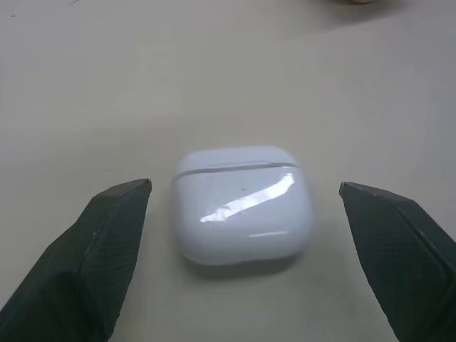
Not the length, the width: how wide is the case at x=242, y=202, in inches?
about 1.7 in

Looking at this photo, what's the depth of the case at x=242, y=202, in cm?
about 9.0 cm

